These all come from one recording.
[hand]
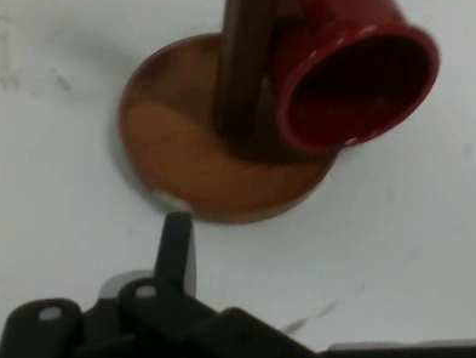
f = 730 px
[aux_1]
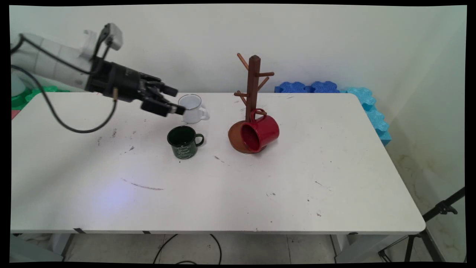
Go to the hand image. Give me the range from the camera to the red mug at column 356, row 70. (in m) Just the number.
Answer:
0.456
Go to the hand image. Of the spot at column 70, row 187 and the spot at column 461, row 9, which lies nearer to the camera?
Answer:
spot at column 70, row 187
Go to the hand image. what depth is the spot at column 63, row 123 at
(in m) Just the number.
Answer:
0.480
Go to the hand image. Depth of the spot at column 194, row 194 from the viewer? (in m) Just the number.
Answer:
0.443
